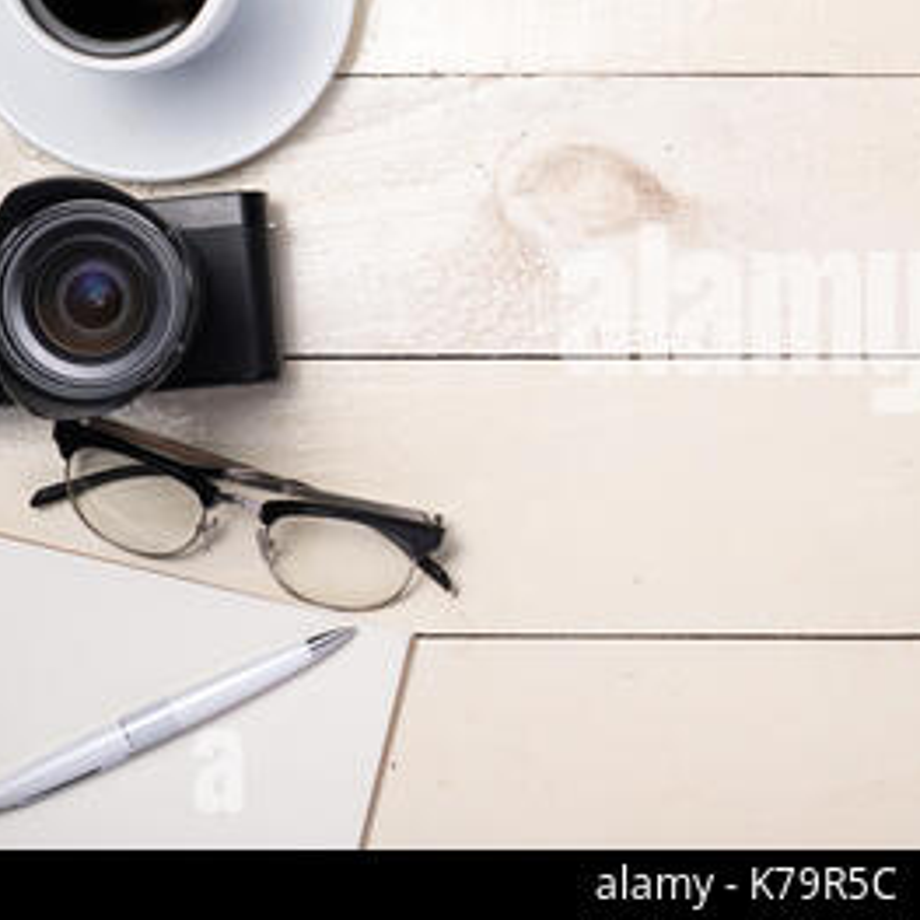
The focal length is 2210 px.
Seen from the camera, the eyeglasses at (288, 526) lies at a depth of 74.3 centimeters.
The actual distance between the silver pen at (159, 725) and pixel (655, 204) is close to 24.3 centimeters.
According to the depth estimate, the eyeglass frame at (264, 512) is 73.2 centimeters from the camera.
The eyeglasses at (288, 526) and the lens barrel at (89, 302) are 10.2 centimeters apart.
